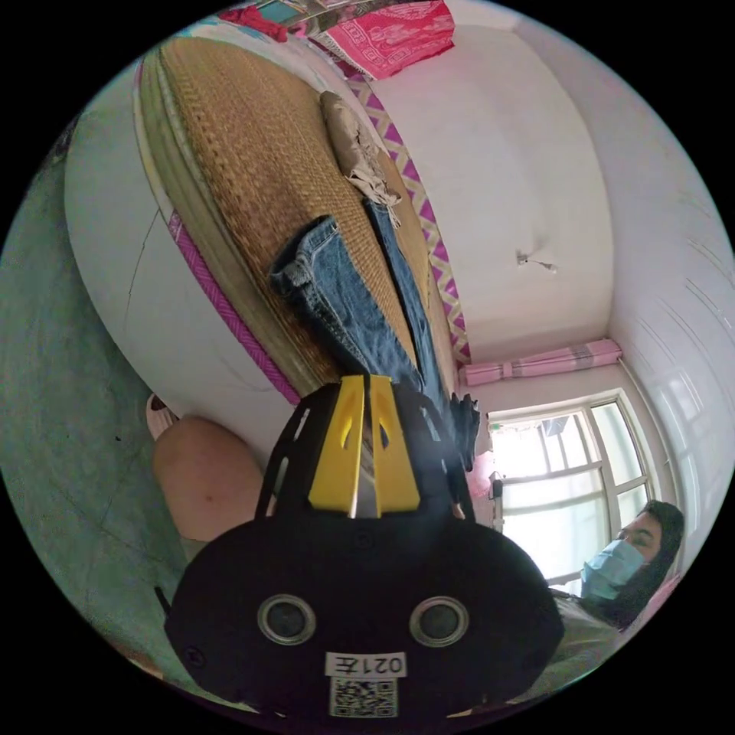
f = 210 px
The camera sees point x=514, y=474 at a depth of 2.31m.
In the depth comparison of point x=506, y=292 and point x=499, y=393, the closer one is point x=506, y=292.
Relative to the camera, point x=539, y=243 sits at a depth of 1.93m.
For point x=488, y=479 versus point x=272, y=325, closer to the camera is point x=272, y=325.
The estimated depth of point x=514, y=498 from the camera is 2.12m.
